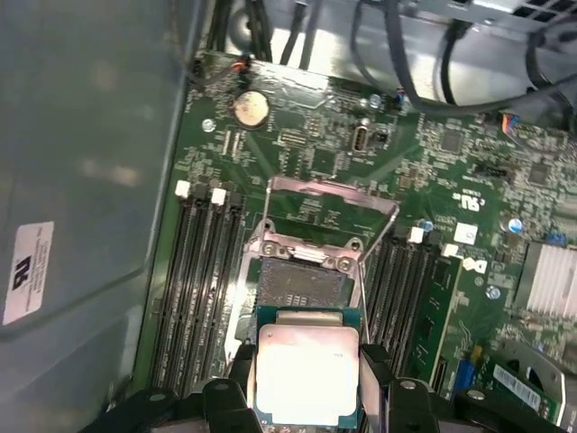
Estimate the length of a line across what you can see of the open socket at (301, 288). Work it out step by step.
True size ≈ 5.8 cm
Endpoints: (258, 283), (351, 294)
Size in the image = √((351 − 258)² + (294 − 283)²) = 94 px
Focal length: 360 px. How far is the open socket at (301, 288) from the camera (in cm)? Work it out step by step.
Depth = focal length × true size / size in the image = 360 × 5.8 / 94 = 22.2 cm
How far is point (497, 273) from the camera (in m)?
0.225
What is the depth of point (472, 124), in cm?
21.8
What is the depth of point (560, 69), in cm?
23.1
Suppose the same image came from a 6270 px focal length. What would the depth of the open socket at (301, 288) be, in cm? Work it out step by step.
Depth = focal length × true size / size in the image = 6270 × 5.8 / 94 = 386.9 cm
